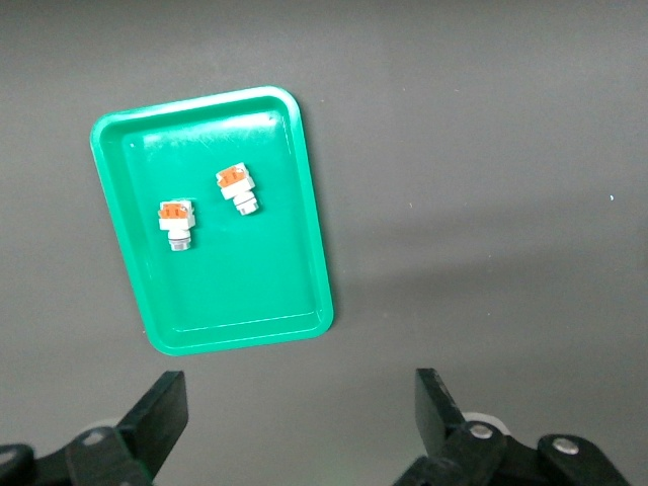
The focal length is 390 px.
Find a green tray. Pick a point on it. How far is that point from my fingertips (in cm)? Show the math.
Where the fingertips would meet: at (302, 395), depth ≈ 16.4 cm
Green tray: at (248, 286), depth ≈ 55.6 cm
Forward = object depth − fingertip depth = 55.6 − 16.4 = 39.2 cm
Right of the fingertips ≈ -10.1 cm
Down from the fingertips ≈ -0.8 cm
Distance = √(forward² + right² + down²) = √(39.2² + (-10.1)² + (-0.8)²) = 40.5 cm
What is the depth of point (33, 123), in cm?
50.5
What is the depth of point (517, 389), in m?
0.59
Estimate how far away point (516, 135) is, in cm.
49.9
